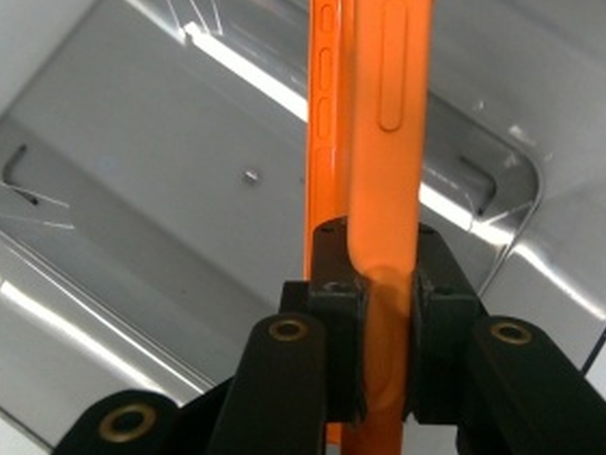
dist pixel (486, 16) to pixel (119, 111) (mm): 176
dist pixel (149, 175) to pixel (42, 283) (mm): 66
dist pixel (7, 326) to pixel (285, 24) (mm): 183
